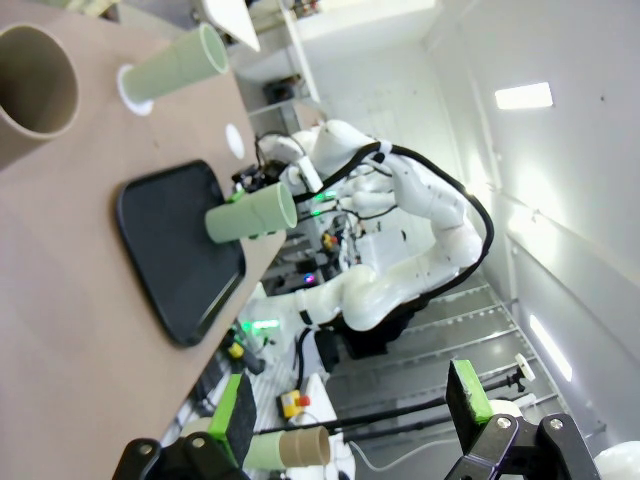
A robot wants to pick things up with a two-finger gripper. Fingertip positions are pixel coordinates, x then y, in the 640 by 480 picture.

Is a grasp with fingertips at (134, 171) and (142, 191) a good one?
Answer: Yes

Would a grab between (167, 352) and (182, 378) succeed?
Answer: No

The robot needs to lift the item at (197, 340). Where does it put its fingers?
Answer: [[130, 284], [149, 269]]

